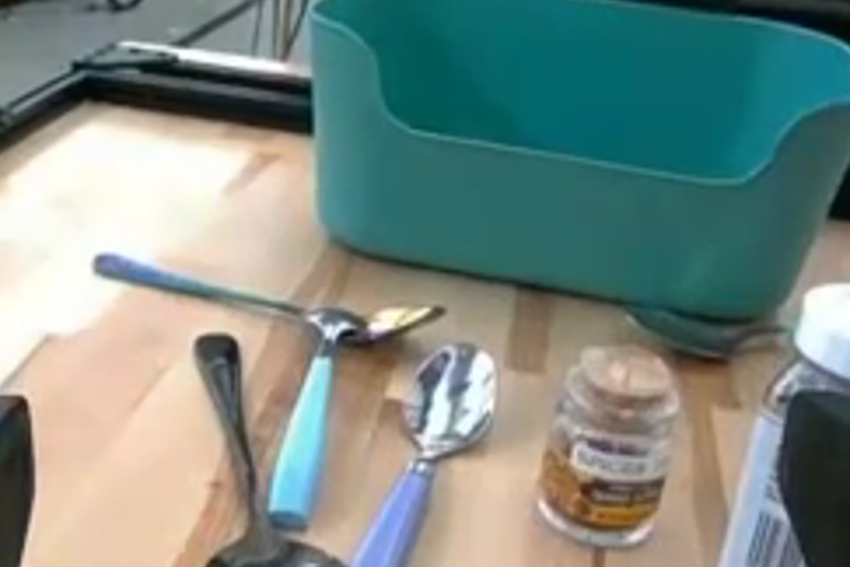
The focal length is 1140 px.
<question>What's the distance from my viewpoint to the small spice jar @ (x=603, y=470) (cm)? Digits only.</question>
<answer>36.2</answer>
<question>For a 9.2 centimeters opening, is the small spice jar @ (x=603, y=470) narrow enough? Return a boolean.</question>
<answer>True</answer>
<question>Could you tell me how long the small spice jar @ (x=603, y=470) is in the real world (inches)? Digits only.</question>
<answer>2.5</answer>
